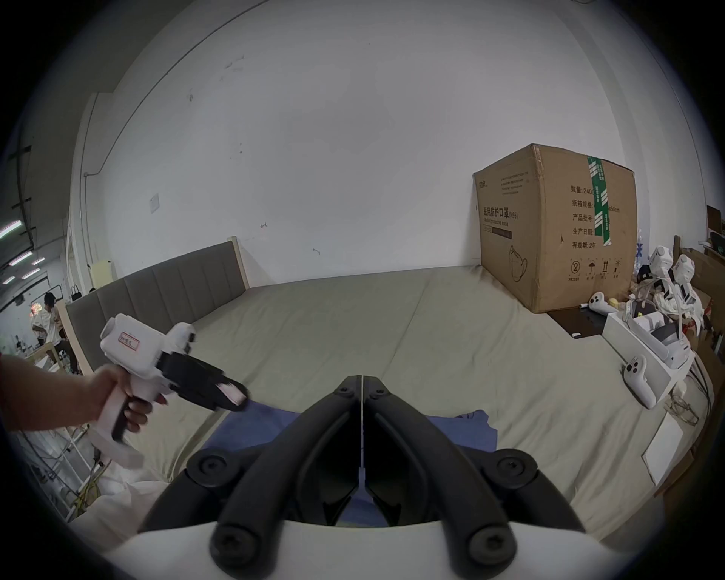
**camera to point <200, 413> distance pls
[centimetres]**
32.9 centimetres

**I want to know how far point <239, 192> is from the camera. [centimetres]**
117.4 centimetres

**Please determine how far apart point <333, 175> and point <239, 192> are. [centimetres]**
66.4 centimetres

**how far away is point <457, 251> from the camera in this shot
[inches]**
42.2 inches

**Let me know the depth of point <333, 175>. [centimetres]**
104.9 centimetres

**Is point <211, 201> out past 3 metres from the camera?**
no

